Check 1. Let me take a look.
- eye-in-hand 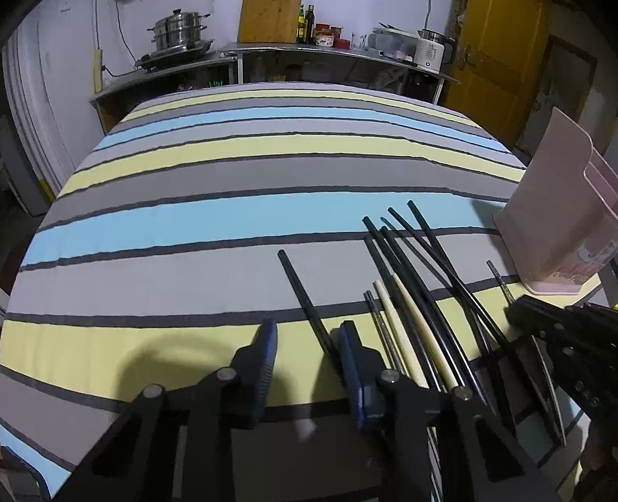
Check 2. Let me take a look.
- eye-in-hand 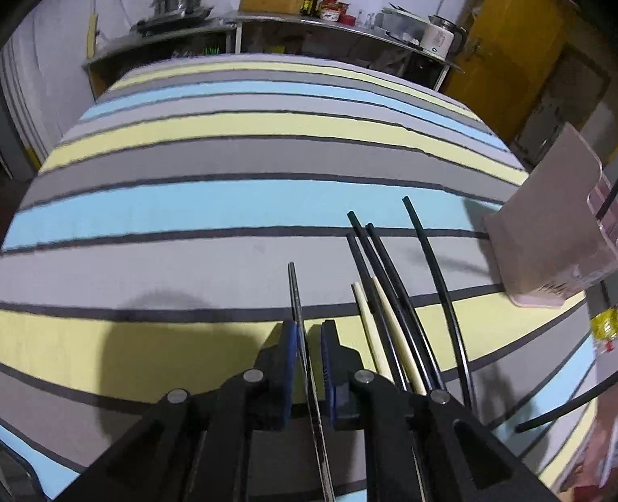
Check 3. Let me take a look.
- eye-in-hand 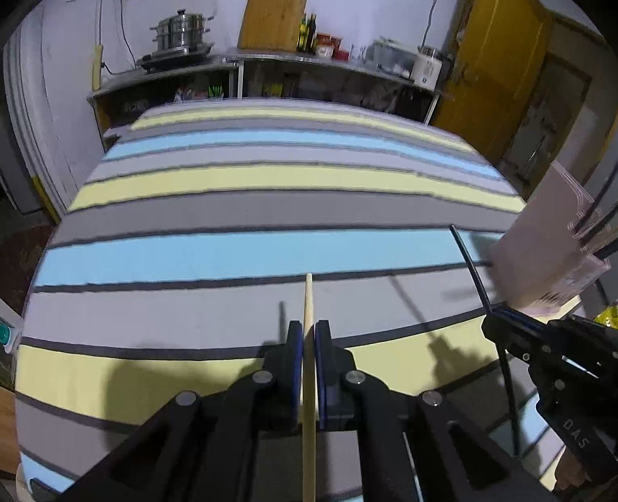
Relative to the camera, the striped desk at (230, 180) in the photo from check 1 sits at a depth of 8 inches.
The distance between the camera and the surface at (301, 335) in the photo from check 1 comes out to 5 inches.
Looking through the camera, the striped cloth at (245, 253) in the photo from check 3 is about 7 inches away.
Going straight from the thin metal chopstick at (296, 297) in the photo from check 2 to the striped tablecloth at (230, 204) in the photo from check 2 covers 3 inches.
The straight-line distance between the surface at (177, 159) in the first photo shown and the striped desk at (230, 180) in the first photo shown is 3 inches.
